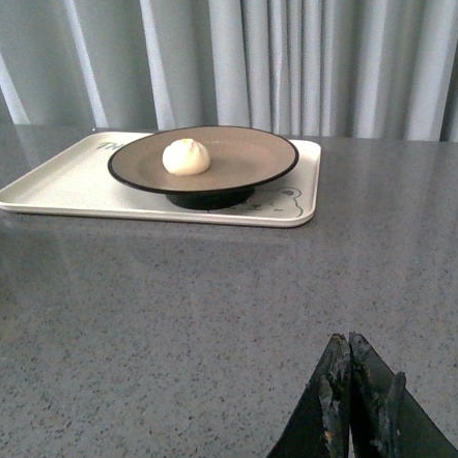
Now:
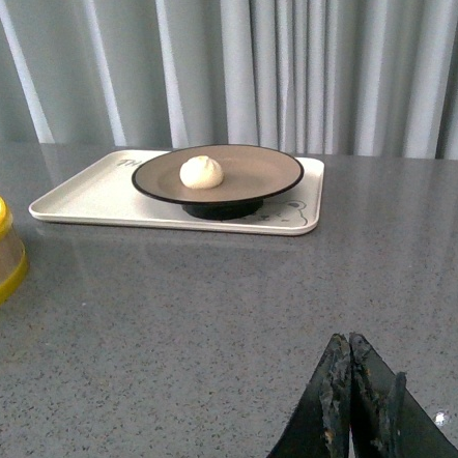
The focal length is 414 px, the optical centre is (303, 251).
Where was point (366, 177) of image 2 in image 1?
[366, 162]
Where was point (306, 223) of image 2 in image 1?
[301, 213]
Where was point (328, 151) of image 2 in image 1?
[326, 133]
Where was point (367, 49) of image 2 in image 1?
[367, 21]
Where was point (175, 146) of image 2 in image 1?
[161, 127]
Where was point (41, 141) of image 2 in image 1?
[16, 122]
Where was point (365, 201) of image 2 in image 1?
[365, 188]
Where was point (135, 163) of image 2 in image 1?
[116, 146]
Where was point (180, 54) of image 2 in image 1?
[163, 26]
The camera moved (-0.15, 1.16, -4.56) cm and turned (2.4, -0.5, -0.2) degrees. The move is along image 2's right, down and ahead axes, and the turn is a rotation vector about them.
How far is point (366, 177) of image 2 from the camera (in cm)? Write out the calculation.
In image 1: (366, 162)
Lens distortion: small
Without the rotation = (366, 162) rotated by (-2.4, 0.5, 0.2) degrees = (369, 180)
Shift in x = 369 - 366 = 3 px, too small to triangulate
Depth ≈ 68.9 cm
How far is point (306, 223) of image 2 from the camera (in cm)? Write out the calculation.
In image 1: (301, 213)
Lens distortion: small
Without the rotation = (301, 213) rotated by (-2.4, 0.5, 0.2) degrees = (305, 230)
Shift in y = 230 - 223 = 7 px, too small to triangulate
Depth ≈ 52.5 cm
